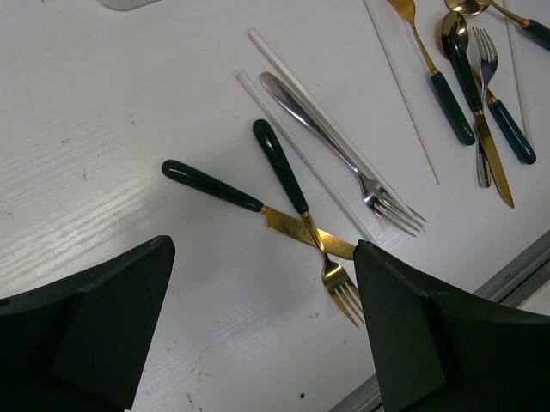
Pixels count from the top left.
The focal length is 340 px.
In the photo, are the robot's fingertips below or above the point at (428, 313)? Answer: above
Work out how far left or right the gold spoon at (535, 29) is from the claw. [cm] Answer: right 29 cm
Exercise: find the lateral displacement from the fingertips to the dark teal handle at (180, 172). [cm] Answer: left 6 cm
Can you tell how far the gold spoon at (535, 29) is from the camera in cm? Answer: 36 cm
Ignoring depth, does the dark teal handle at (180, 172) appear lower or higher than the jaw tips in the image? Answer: higher
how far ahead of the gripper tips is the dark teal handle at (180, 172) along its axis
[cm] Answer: 10 cm
